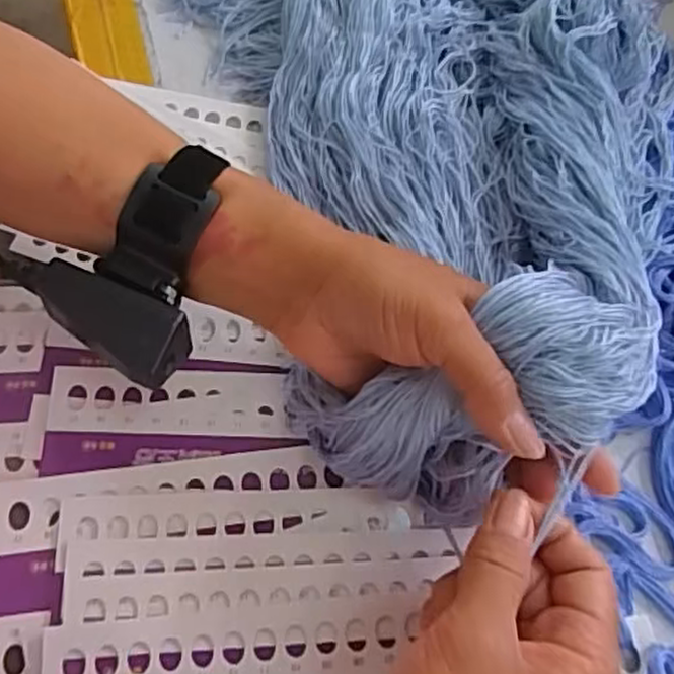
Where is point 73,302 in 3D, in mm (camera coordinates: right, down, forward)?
(-118, -18, 305)

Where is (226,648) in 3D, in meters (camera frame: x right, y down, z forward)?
(-0.050, 0.128, 0.334)

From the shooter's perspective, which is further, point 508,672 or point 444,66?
point 444,66

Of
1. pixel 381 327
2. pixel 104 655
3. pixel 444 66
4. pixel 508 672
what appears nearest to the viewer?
pixel 508 672

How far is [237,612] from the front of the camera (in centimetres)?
33.6

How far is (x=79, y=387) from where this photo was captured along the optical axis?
353 millimetres

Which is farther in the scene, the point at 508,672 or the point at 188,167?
the point at 188,167

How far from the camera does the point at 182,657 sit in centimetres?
33.0

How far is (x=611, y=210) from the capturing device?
35.4 centimetres

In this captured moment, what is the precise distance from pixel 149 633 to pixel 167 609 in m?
0.01

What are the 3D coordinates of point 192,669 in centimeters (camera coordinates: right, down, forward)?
(-6.4, 13.5, 33.0)

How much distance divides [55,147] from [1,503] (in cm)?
17.0

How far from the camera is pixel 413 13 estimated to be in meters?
0.41

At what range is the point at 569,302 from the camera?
293 mm

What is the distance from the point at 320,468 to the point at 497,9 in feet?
1.02

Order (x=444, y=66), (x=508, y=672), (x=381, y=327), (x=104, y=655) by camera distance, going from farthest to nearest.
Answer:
1. (x=444, y=66)
2. (x=104, y=655)
3. (x=381, y=327)
4. (x=508, y=672)

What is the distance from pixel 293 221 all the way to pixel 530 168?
14.7 centimetres

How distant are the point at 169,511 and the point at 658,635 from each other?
22.7 centimetres

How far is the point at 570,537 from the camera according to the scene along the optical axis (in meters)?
0.30

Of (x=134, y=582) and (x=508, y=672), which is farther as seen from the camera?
(x=134, y=582)

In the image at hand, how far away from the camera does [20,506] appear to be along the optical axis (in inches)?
13.31

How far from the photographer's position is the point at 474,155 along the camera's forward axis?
0.39 m

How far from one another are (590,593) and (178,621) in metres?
0.17
